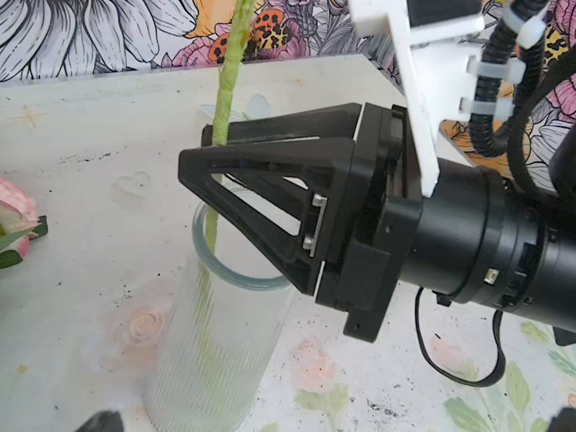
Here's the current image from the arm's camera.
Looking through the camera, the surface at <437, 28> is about 14.3 cm away.
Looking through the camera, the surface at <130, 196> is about 48.0 cm away.
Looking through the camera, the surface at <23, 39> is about 53.1 cm away.
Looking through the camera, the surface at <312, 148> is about 17.1 cm away.
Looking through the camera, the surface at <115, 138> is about 52.6 cm away.
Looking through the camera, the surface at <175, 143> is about 54.7 cm away.
